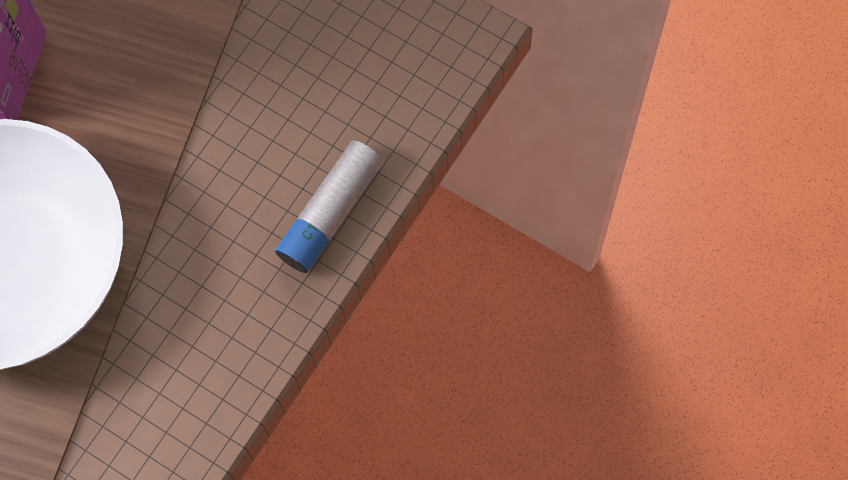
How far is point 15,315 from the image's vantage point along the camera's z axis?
0.71 meters

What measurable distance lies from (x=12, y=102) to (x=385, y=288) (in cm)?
88.2

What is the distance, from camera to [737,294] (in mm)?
1589

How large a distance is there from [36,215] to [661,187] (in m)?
1.00

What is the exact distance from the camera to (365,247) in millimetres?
727

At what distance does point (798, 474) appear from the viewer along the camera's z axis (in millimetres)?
1528

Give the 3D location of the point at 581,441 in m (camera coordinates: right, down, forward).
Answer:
(0.157, 0.201, 1.543)

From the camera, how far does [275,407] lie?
705 mm

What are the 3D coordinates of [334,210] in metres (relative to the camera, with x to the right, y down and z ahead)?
(-0.041, -0.014, 0.716)

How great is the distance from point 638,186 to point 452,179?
7.85 inches

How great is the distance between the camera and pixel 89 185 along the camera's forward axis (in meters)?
0.72

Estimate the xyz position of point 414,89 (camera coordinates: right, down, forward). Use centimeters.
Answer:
(-0.5, -7.3, 75.3)

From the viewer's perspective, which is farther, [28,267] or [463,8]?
[463,8]

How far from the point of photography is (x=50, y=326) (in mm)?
706

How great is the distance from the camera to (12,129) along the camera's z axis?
712 millimetres

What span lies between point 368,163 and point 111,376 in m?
0.15

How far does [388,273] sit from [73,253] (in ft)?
2.92

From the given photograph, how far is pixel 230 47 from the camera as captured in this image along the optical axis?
76.3 centimetres

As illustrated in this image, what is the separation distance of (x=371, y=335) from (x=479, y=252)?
5.62 inches
